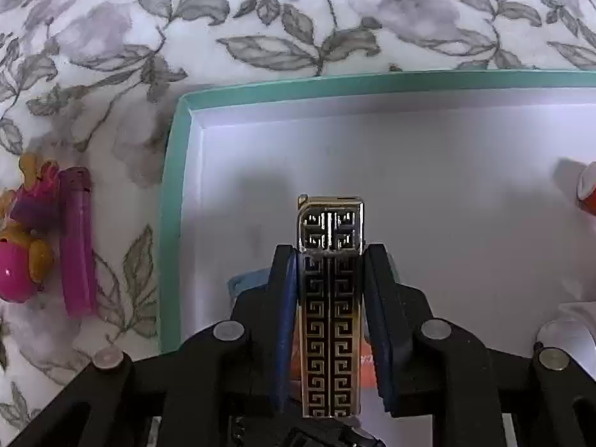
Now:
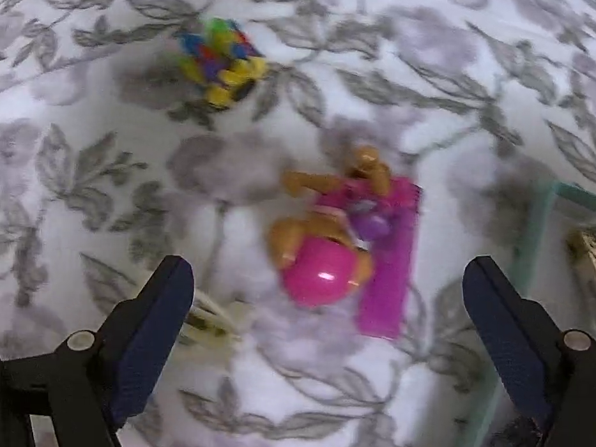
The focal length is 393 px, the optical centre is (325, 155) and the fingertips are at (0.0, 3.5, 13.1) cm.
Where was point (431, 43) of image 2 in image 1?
[90, 36]
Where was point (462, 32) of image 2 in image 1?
[117, 9]
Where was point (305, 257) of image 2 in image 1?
out of view
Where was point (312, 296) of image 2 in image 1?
[13, 294]
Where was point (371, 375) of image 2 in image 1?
[93, 352]
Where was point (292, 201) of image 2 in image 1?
out of view
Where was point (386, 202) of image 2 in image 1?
[29, 194]
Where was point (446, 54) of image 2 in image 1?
[104, 38]
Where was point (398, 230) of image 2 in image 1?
[67, 212]
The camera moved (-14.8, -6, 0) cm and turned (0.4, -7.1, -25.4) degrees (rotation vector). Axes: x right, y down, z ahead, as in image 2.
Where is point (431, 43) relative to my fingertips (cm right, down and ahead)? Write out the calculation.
Same point in image 1: (90, 36)
Lens distortion: too large to triangulate
Depth ≈ 23.7 cm
Right of the camera ≈ 6.8 cm
Down from the camera ≈ -7.2 cm
From the fingertips = (right, down, depth) − fingertips = (6.8, -7.2, 23.7) − (0.0, 3.5, 13.1) = (6.8, -10.7, 10.6) cm
If I closed now, would that point be between the fingertips? no
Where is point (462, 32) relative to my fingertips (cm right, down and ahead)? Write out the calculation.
Same point in image 1: (117, 9)
Lens distortion: too large to triangulate
Depth ≈ 24.1 cm
Right of the camera ≈ 9.1 cm
Down from the camera ≈ -8.2 cm
From the fingertips = (right, down, depth) − fingertips = (9.1, -8.2, 24.1) − (0.0, 3.5, 13.1) = (9.1, -11.7, 11.0) cm
If I closed now, would that point be between the fingertips? no
